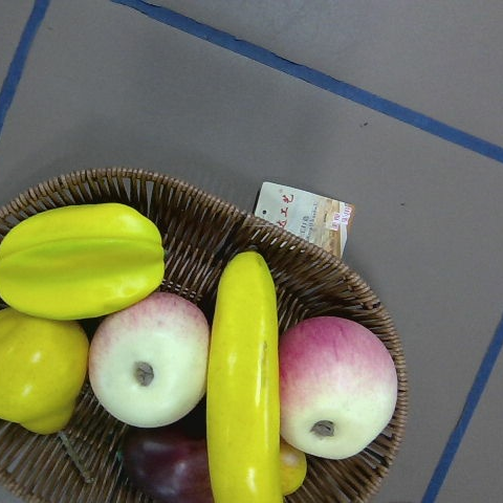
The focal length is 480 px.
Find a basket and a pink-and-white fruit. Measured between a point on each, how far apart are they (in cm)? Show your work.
Basket: pixel (204, 230), depth ≈ 32.4 cm
Pink-and-white fruit: pixel (335, 366), depth ≈ 27.3 cm
Difference in the image plane ≈ 10.7 cm
Depth difference = 32.4 - 27.3 = 5.1 cm
Total distance = √(difference in the image plane² + depth difference²) = √(10.7² + 5.1²) = 11.9 cm
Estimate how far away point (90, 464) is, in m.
0.339
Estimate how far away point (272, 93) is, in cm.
34.5
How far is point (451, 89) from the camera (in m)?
0.351
